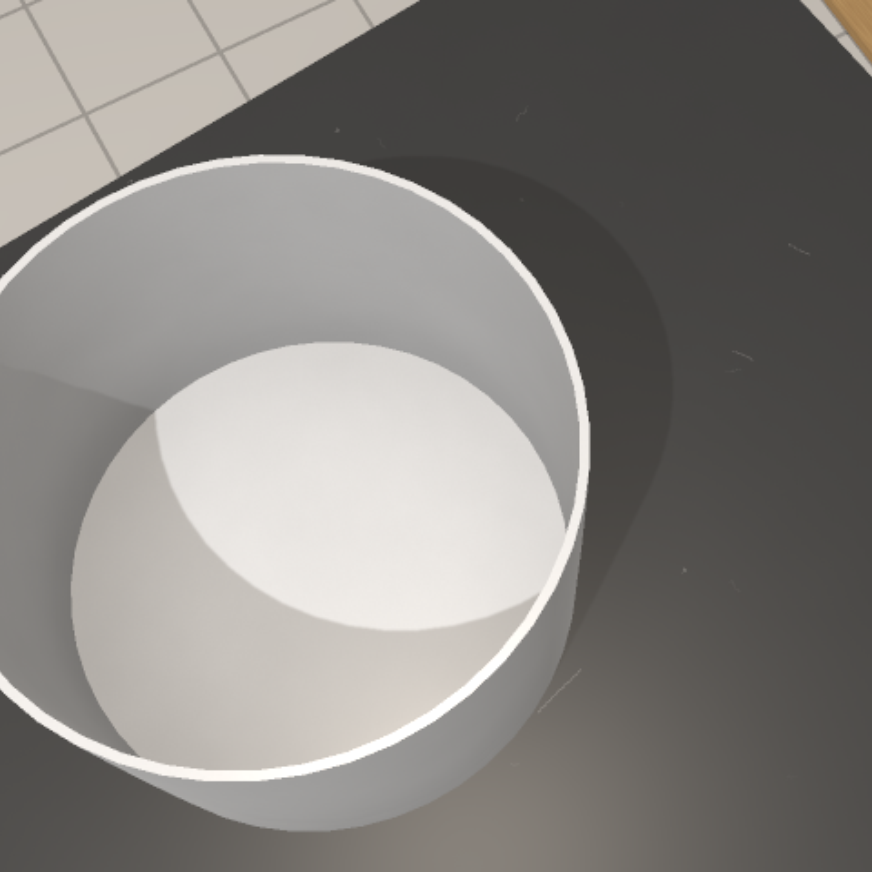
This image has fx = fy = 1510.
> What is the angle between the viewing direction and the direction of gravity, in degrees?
21 degrees.
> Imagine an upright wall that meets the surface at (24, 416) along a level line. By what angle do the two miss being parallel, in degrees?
0 degrees.
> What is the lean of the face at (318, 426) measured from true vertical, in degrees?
90 degrees.
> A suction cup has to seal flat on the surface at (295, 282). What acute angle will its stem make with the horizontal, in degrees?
1 degree.
